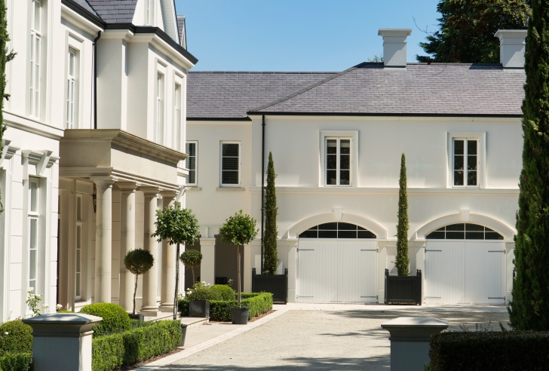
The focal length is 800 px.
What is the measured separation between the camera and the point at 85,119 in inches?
736

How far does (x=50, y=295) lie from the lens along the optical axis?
49.2 ft

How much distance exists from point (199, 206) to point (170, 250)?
8254 millimetres

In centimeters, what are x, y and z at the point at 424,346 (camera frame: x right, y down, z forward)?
(176, 190, 928)

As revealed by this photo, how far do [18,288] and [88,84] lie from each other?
6437 mm

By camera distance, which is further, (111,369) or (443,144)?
(443,144)

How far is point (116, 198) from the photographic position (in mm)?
22759

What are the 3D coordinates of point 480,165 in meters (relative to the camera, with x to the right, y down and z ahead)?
(7.42, -0.72, 28.44)

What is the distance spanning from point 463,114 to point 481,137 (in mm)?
1055

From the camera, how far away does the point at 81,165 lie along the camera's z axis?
54.0 ft

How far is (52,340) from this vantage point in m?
9.53

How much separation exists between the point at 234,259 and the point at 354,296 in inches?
315

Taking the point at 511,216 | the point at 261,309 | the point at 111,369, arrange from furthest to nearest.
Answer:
1. the point at 511,216
2. the point at 261,309
3. the point at 111,369

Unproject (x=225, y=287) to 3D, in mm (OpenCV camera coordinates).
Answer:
(-1416, 2934, 22847)

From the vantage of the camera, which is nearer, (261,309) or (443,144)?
(261,309)

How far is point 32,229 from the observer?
14.9 meters

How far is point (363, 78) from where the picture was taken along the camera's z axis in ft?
99.7

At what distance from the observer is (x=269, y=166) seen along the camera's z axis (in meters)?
28.2

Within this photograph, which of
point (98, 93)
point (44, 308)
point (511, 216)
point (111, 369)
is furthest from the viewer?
point (511, 216)

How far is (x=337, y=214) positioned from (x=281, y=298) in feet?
11.8

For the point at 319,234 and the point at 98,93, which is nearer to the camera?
the point at 98,93

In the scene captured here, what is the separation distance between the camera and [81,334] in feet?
31.0

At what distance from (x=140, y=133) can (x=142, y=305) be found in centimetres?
434
